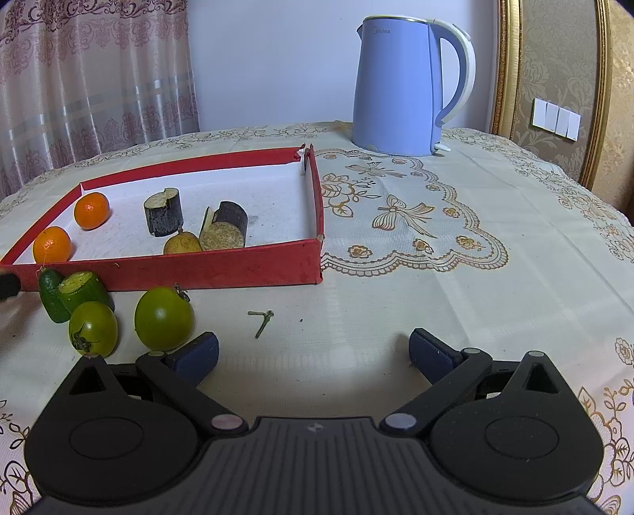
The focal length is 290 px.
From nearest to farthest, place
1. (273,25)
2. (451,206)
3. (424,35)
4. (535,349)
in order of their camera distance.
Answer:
(535,349)
(451,206)
(424,35)
(273,25)

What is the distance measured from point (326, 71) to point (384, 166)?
80.1 cm

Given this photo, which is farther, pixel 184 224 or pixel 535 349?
pixel 184 224

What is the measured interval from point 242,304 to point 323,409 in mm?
86

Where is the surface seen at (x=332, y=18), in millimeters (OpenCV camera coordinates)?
(65, -876, 786)

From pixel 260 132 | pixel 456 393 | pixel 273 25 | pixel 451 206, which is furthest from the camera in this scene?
pixel 273 25

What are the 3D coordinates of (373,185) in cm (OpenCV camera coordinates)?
(6.7, -8.9, 32.3)

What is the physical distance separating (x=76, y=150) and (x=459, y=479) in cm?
125.2

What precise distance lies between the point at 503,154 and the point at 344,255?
509 mm

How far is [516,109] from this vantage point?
64.4cm

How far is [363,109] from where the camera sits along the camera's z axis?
1.398 feet

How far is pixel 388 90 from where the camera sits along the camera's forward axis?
38.3 cm

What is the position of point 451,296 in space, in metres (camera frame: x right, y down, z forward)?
(0.092, 0.022, 0.184)

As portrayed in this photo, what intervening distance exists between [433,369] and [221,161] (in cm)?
31.1

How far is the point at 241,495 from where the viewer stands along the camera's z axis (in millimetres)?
36

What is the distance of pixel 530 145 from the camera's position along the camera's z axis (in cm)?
68.4

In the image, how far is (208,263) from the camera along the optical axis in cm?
17.4

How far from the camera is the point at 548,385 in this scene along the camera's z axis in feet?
0.200

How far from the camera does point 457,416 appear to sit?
0.175ft

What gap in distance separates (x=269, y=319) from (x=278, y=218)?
0.116 meters

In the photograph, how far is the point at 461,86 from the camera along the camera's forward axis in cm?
34.2

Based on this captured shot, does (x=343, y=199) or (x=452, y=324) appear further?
(x=343, y=199)

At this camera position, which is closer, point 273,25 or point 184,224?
point 184,224
